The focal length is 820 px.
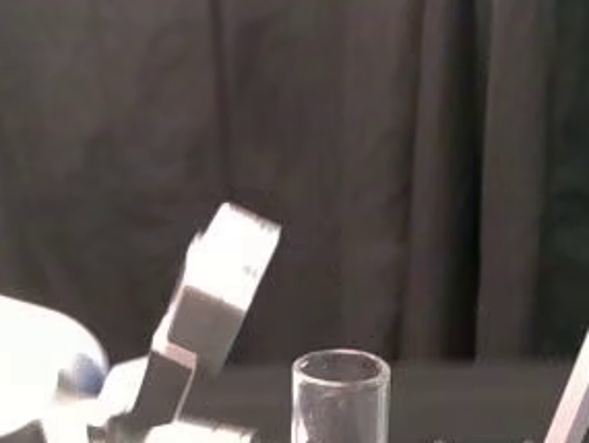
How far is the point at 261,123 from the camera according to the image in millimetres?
1184

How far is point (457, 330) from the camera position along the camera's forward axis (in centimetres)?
101.4

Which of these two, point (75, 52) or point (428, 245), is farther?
point (75, 52)

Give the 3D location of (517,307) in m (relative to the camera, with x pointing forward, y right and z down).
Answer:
(0.869, 0.236, 0.091)

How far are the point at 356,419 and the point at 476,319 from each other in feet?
2.649

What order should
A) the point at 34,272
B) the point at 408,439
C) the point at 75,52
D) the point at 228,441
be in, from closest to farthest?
the point at 228,441 → the point at 408,439 → the point at 75,52 → the point at 34,272

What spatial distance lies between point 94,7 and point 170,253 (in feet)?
1.237

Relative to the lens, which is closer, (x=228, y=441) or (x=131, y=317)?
(x=228, y=441)

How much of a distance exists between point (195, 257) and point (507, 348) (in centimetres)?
67.4

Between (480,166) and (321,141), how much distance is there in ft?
0.887

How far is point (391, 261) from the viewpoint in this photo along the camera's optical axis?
1.099m

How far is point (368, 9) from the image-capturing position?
107.6 cm

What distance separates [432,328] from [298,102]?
37.5cm

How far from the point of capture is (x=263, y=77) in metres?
1.168

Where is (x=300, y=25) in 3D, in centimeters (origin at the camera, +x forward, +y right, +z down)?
(114.1, 0.8, -27.5)

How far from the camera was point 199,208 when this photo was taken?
121.4cm

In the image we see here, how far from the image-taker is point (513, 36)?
82.0cm

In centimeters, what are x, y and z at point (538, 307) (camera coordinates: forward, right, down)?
(86.4, 25.7, 9.0)

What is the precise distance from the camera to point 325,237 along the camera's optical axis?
47.26 inches

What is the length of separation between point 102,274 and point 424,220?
1.731ft

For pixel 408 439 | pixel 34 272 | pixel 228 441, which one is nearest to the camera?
pixel 228 441

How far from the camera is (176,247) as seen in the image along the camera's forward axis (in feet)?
4.042

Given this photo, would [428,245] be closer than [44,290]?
Yes
